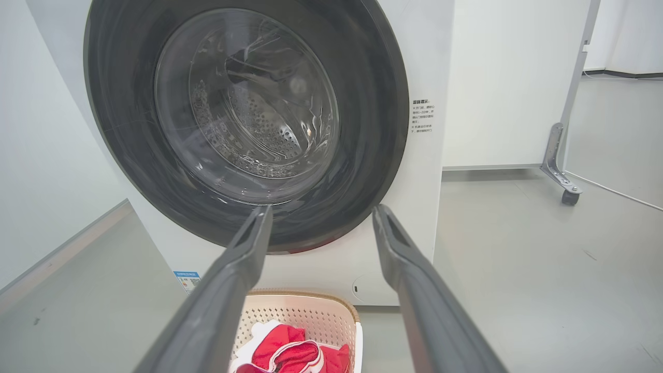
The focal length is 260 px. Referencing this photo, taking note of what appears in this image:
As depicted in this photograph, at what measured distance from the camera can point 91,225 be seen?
107.3 centimetres

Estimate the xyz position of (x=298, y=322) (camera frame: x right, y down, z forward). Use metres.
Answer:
(-0.071, 0.237, 0.528)

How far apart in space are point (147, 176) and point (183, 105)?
0.465ft

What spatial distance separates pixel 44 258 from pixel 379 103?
1.291 metres

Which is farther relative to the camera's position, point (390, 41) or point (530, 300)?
point (530, 300)

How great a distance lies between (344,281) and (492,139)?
78.8 centimetres

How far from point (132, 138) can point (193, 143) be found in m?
0.090

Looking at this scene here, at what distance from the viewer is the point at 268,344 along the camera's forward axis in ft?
1.557

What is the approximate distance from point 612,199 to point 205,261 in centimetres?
126.5

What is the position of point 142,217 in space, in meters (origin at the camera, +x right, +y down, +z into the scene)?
(-0.387, 0.020, 0.516)

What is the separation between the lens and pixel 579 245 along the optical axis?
0.691m

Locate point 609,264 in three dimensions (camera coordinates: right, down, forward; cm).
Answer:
(70.6, 14.4, 62.1)

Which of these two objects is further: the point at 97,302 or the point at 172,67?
the point at 97,302

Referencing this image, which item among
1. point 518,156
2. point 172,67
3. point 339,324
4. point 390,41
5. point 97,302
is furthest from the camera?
point 518,156

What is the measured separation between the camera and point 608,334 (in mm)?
481

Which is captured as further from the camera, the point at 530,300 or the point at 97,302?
the point at 97,302

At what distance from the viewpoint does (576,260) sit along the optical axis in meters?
0.650

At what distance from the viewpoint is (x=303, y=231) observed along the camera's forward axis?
459 mm

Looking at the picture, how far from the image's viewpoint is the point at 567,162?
106.7 centimetres

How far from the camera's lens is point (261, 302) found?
1.701 ft

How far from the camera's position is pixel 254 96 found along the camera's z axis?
0.418m

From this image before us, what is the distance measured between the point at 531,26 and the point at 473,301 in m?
0.813

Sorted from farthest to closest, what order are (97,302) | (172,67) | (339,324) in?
(97,302) → (339,324) → (172,67)
